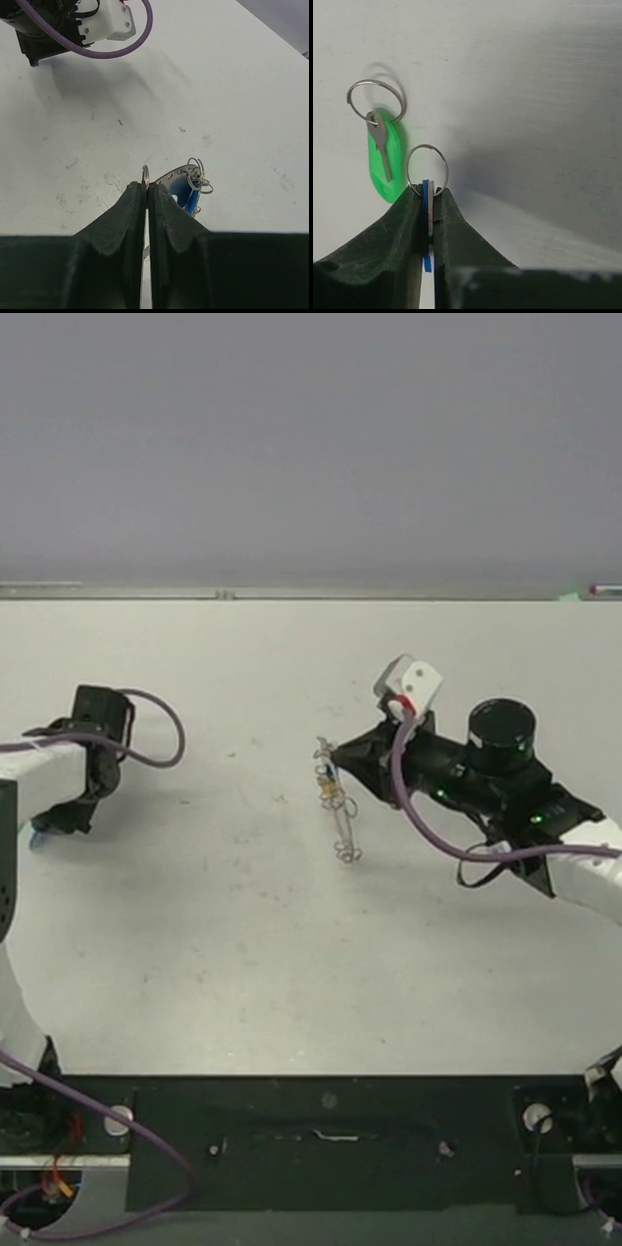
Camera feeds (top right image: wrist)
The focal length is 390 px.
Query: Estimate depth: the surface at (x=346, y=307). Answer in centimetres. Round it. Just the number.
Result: 4
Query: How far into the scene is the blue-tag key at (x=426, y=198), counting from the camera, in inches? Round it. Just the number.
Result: 5
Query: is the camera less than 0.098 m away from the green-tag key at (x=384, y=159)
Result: no
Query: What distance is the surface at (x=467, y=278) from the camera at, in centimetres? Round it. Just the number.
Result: 3
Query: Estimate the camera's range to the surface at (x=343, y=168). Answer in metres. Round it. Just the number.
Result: 0.20
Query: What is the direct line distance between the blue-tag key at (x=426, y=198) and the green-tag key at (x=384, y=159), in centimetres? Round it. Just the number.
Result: 5
